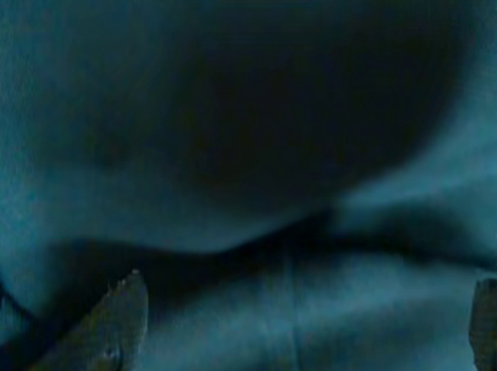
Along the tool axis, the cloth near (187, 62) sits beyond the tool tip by 4 centimeters.
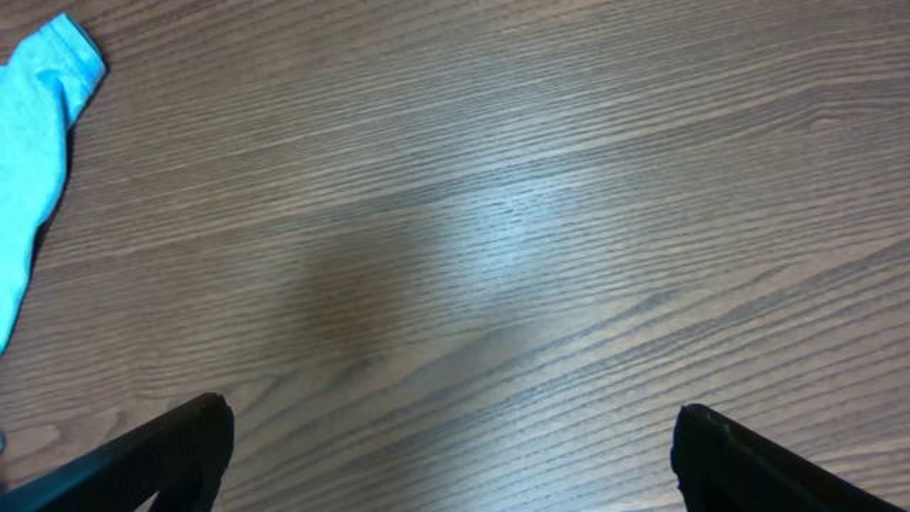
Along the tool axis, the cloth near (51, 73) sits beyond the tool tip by 20 centimeters.
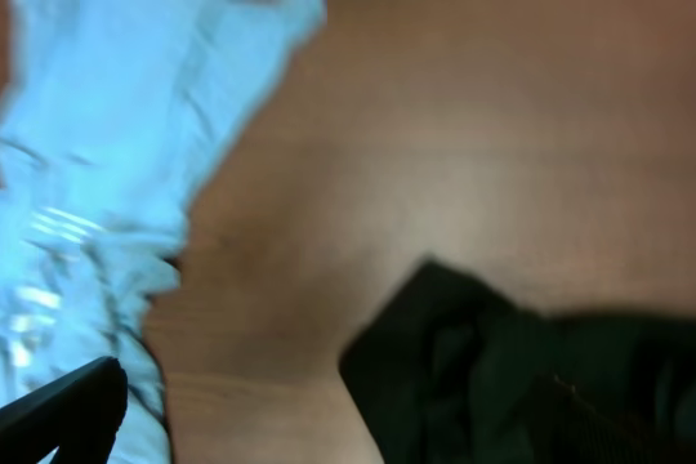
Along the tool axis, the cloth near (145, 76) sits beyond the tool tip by 31 centimeters.
